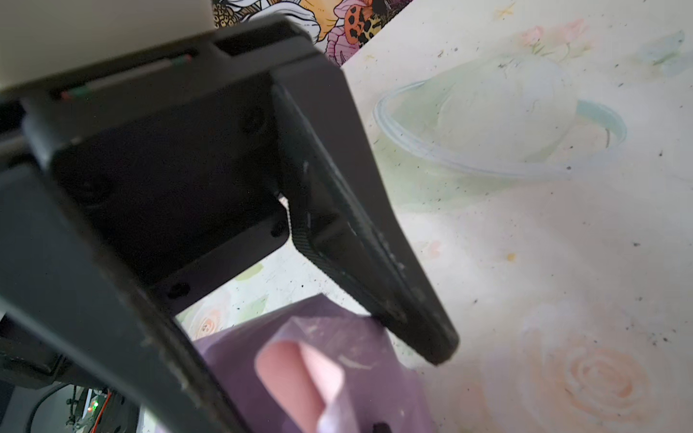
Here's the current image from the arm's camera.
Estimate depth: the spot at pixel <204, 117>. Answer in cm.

Around 8.6 centimetres.

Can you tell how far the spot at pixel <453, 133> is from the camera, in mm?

Roughly 332 millimetres from the viewpoint.

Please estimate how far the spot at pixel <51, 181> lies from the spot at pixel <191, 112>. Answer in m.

0.031 metres

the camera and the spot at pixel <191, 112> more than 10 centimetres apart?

No.

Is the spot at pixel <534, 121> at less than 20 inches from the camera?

Yes.

